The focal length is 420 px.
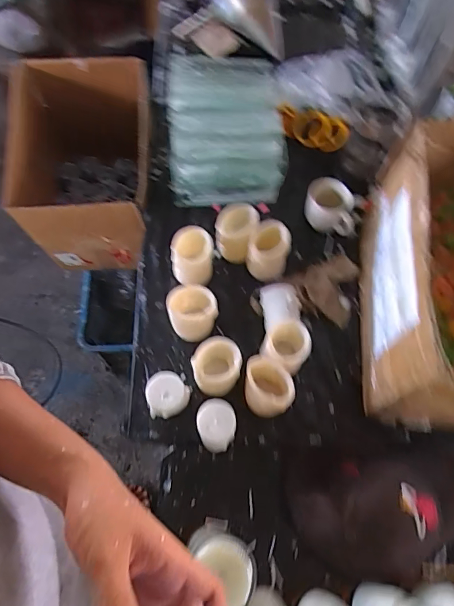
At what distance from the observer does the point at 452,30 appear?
0.853 metres

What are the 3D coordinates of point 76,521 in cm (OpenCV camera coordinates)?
(-10.9, 15.7, 30.2)

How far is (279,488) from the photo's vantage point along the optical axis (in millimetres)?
630

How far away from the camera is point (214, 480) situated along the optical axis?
2.074ft

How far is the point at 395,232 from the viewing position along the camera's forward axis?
0.592 metres

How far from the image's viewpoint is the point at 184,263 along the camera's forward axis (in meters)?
0.700

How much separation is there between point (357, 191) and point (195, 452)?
1.967 feet

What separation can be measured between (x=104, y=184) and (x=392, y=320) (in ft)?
2.478

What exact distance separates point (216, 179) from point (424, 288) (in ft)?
1.406

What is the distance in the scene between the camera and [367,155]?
810 mm

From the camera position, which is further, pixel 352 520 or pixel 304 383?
pixel 304 383

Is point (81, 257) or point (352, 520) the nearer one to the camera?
point (352, 520)

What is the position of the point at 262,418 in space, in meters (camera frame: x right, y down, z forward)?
(0.056, 0.184, 0.668)

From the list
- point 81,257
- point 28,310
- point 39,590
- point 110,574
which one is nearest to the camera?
point 110,574

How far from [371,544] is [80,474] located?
39.6 cm

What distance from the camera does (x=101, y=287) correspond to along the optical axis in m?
1.302

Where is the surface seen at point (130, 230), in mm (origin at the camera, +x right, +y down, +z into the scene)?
(-201, -151, 869)

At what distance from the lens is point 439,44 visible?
0.886 meters

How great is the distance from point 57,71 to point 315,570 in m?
1.037

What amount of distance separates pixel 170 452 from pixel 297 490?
199mm

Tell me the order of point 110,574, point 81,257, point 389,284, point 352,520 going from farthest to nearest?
point 81,257
point 389,284
point 352,520
point 110,574

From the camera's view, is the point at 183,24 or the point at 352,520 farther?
the point at 183,24

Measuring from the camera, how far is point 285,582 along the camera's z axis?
1.927 feet
